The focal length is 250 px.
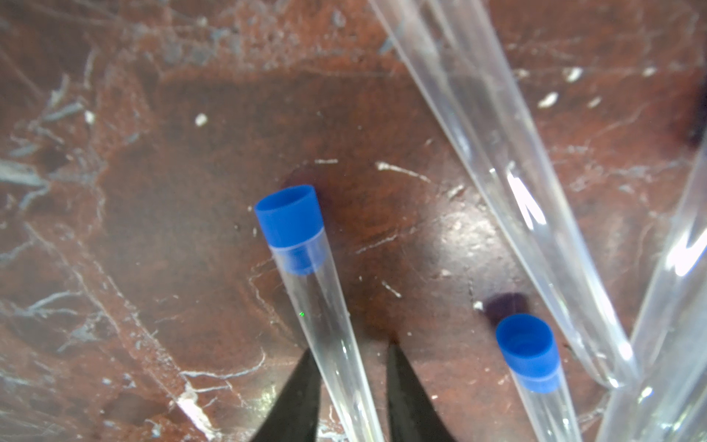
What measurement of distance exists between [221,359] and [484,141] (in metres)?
0.121

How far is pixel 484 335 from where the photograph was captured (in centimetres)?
8.8

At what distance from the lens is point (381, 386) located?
0.104 m

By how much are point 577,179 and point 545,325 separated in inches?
1.66

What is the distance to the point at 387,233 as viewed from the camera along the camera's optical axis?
7.4cm

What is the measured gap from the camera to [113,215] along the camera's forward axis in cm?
7.7

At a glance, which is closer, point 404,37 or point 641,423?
point 404,37

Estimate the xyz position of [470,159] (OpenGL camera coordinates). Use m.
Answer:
(0.030, 0.014, -0.063)

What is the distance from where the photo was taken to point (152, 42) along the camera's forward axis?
0.057 m

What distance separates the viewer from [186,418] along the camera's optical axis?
12.4cm

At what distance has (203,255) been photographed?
3.20 inches

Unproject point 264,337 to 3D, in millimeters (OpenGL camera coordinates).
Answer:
(-34, -42, -96)

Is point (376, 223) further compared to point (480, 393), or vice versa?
point (480, 393)

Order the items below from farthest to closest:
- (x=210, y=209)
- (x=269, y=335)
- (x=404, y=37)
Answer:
(x=269, y=335)
(x=210, y=209)
(x=404, y=37)

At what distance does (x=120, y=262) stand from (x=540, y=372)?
5.49 inches

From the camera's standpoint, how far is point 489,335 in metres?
0.088

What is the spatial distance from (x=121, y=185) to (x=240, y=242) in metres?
0.037

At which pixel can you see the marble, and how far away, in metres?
[153, 192], 0.073 metres
